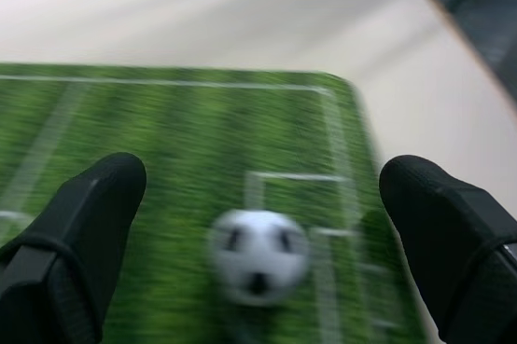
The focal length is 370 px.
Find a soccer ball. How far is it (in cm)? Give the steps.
Location: (258, 247)
Endpoints: (259, 211), (259, 306)
Span in pixels = 306 − 211 = 95 px
Real span ≈ 2.3 cm
Depth = focal length × real span / span in pixels = 370 × 2.3 / 95 = 9.0 cm
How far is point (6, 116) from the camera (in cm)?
15.0
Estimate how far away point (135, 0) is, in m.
0.233
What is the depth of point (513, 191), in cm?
11.6
